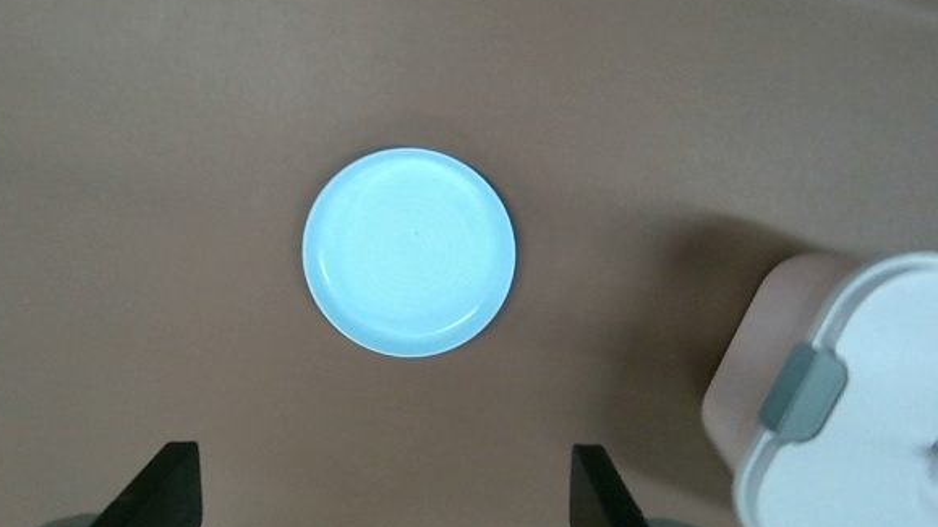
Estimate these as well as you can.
As far as I can tell, the blue plate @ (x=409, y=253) is 564 millimeters from the camera.
In the tool frame, the up-or-down offset from the tool line to the blue plate is 17 millimeters up.
